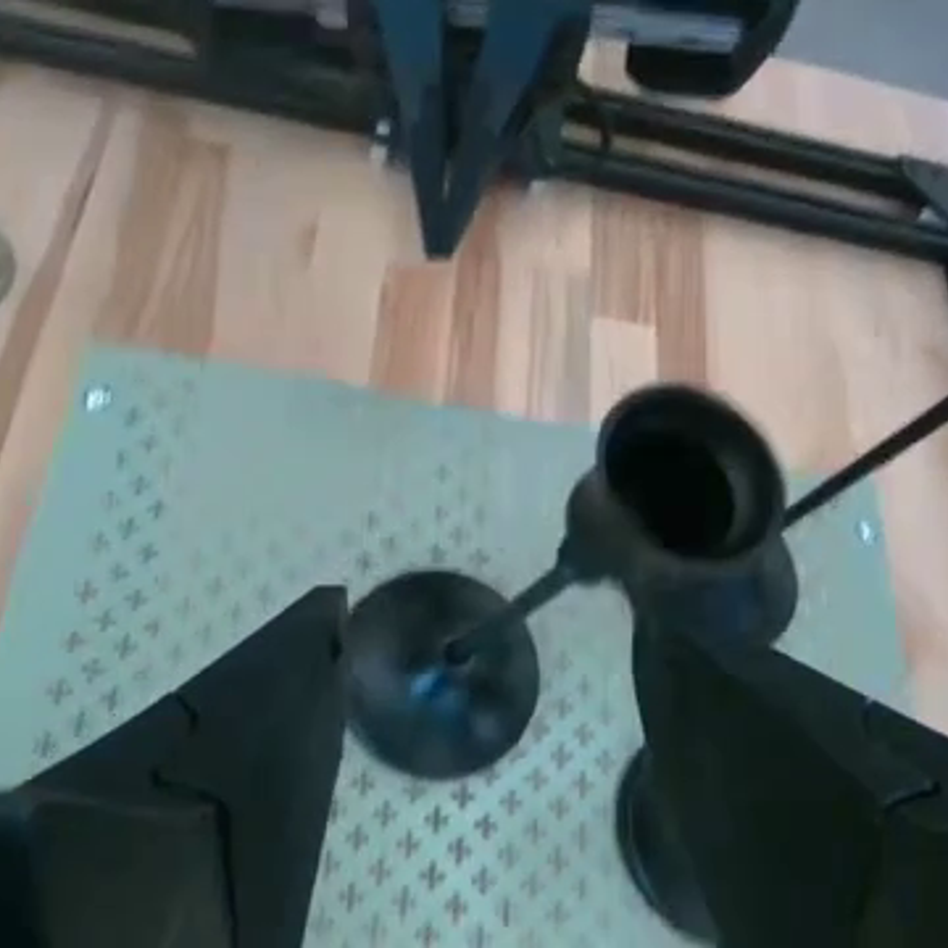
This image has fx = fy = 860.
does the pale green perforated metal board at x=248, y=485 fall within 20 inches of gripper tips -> Yep
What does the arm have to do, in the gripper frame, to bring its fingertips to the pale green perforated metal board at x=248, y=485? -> 2.7 inches left, 2.0 inches down, 7.2 inches forward
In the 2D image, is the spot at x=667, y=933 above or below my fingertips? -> Below
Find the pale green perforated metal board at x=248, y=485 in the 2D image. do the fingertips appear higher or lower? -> Lower
